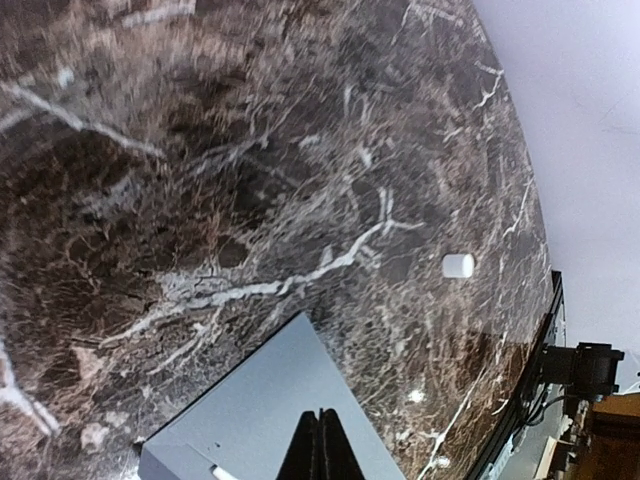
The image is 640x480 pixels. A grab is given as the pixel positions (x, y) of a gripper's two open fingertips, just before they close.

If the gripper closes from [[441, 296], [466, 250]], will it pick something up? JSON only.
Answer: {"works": true}

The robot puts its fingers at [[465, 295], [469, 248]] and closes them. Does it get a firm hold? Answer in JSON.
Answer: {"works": false, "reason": "misses"}

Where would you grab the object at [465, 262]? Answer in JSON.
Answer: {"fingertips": [[452, 243], [452, 289]]}

